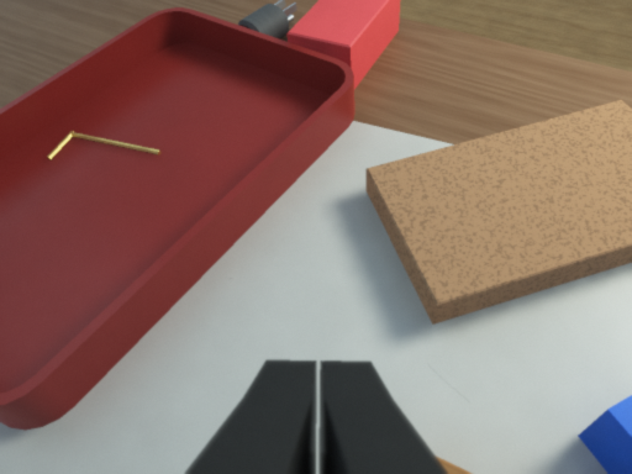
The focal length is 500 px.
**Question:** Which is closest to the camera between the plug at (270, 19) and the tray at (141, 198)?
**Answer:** The tray

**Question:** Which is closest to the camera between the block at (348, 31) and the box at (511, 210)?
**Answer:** The box

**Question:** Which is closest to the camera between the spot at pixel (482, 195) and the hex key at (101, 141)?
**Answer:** The spot at pixel (482, 195)

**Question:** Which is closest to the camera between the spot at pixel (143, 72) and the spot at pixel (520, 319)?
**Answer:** The spot at pixel (520, 319)

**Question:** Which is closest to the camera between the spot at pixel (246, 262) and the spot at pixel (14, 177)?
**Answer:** The spot at pixel (246, 262)

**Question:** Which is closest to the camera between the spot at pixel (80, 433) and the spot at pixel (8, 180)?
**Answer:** The spot at pixel (80, 433)

